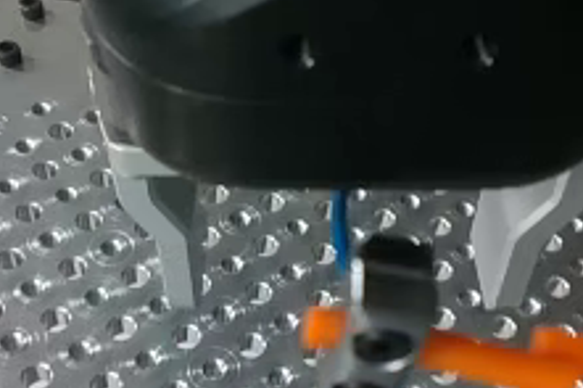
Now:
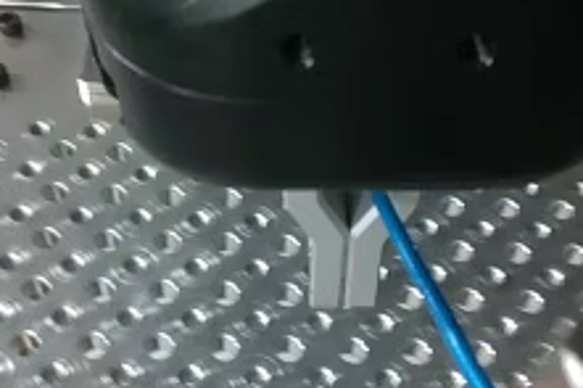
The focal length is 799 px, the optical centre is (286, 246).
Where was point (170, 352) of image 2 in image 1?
[132, 335]
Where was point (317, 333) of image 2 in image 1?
[282, 334]
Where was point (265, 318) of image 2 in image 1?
[232, 312]
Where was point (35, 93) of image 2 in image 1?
[44, 75]
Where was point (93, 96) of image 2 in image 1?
[97, 83]
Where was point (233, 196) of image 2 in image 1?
[221, 193]
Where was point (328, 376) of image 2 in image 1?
[286, 376]
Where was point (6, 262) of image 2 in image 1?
out of view
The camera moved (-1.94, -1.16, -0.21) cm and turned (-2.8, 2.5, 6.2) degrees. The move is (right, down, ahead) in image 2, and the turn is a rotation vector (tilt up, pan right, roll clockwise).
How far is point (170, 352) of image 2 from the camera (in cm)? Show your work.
Same point in image 1: (132, 335)
Lens distortion: small
With the camera's turn undone = (132, 335) rotated by (2.8, -2.5, -6.2) degrees = (105, 314)
Disparity in x = 105 - 170 = -65 px
Pixels from centre = 105 - 286 = -181 px
Depth = (focal length * move right - pixels from centre * move ahead) / disparity = (799 * (-1.94) - (-181) * (-0.21)) / (-65) = (-1550.06 - 38.01) / (-65) = -1588.07 / (-65) = 24.4 cm
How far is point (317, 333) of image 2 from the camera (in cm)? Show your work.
Same point in image 1: (282, 334)
Lens distortion: small
With the camera's turn undone = (282, 334) rotated by (2.8, -2.5, -6.2) degrees = (255, 297)
Disparity in x = 255 - 317 = -62 px
Pixels from centre = 255 - 286 = -31 px
Depth = (focal length * move right - pixels from centre * move ahead) / disparity = (799 * (-1.94) - (-31) * (-0.21)) / (-62) = (-1550.06 - 6.51) / (-62) = -1556.57 / (-62) = 25.1 cm
